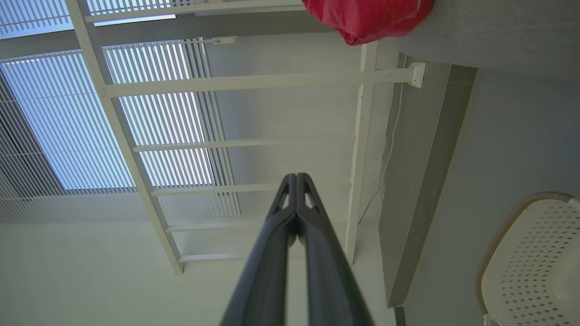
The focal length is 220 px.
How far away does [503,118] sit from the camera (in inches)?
18.34

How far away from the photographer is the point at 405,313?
0.958 metres

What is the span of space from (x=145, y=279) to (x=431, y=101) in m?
1.345

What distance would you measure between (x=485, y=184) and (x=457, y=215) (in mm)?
141

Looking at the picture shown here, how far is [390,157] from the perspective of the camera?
0.841 meters

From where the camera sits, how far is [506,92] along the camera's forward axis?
1.482ft

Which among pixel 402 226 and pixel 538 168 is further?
pixel 402 226

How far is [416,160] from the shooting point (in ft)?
2.355

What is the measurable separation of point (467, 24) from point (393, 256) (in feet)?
3.121

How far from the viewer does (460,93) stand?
574 mm

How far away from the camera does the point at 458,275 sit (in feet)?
2.082

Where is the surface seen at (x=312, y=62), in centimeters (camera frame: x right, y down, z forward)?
(8.0, -34.1, 75.1)

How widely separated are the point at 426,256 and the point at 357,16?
2.846 ft

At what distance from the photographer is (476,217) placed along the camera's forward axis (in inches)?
22.00

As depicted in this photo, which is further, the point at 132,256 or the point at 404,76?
the point at 132,256

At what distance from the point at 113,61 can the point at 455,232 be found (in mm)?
1209

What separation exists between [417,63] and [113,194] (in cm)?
137.3

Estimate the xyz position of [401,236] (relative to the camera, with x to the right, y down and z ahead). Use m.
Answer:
(0.453, 0.299, 0.884)

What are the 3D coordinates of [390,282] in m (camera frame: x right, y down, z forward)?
(0.455, 0.539, 0.979)

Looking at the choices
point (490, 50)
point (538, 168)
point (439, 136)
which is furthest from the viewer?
point (439, 136)

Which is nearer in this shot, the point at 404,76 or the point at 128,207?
the point at 404,76

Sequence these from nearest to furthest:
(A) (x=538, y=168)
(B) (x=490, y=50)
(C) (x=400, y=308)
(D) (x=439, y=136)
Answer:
(B) (x=490, y=50) → (A) (x=538, y=168) → (D) (x=439, y=136) → (C) (x=400, y=308)

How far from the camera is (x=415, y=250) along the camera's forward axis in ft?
2.791
